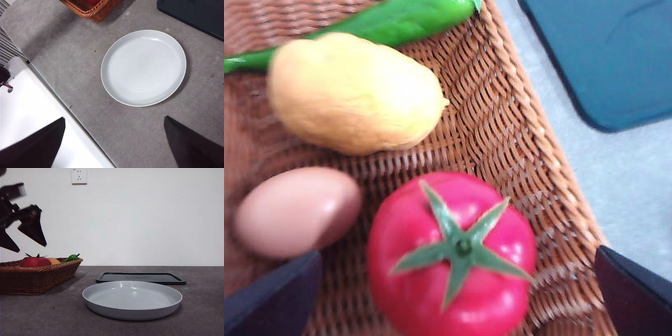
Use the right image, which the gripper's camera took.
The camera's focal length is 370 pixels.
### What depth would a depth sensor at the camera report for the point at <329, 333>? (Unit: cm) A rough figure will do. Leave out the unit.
20

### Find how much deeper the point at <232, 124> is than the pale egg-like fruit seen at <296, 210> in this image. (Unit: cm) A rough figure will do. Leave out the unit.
4

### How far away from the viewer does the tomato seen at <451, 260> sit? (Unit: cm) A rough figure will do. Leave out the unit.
15

